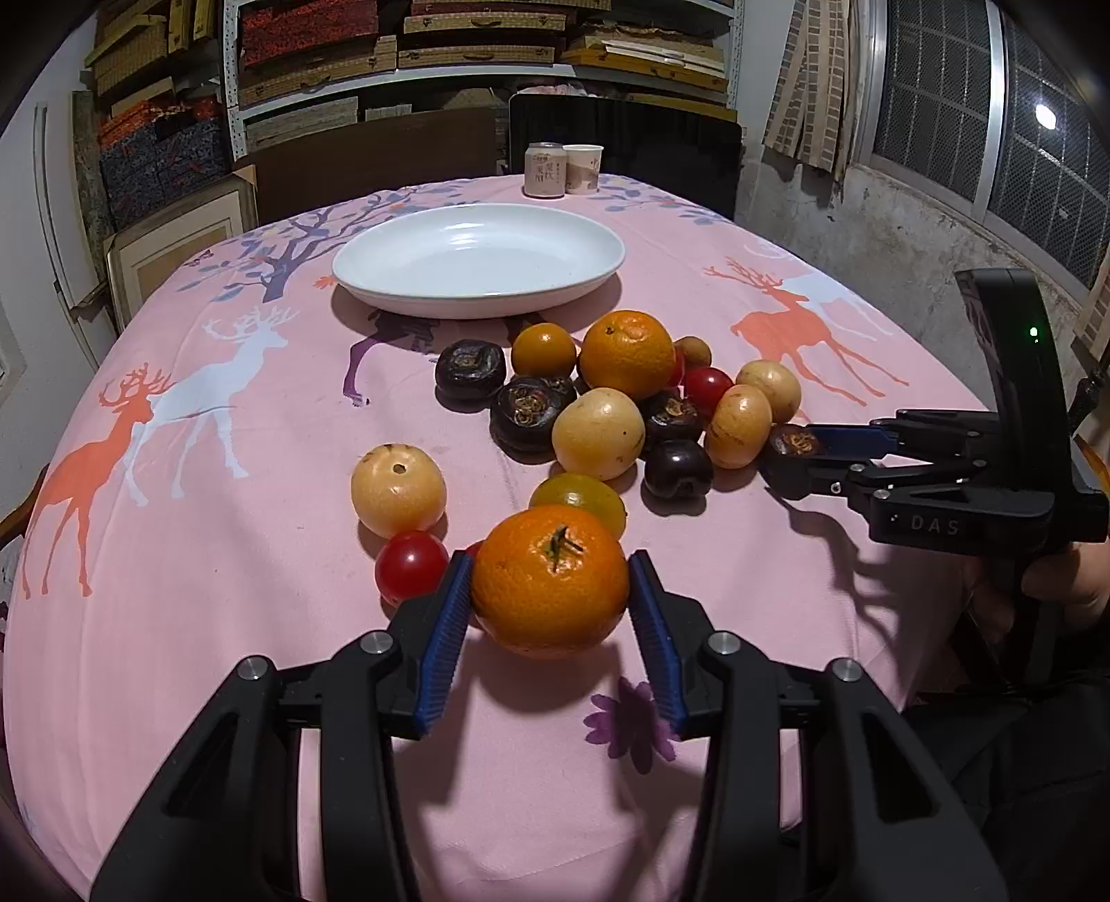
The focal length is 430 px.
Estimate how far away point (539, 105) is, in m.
1.042
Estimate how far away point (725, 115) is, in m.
1.227
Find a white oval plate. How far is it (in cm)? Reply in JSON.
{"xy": [479, 260], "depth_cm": 37.0}
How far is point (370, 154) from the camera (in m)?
1.038
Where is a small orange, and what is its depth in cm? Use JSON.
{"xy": [551, 579], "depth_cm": 10.2}
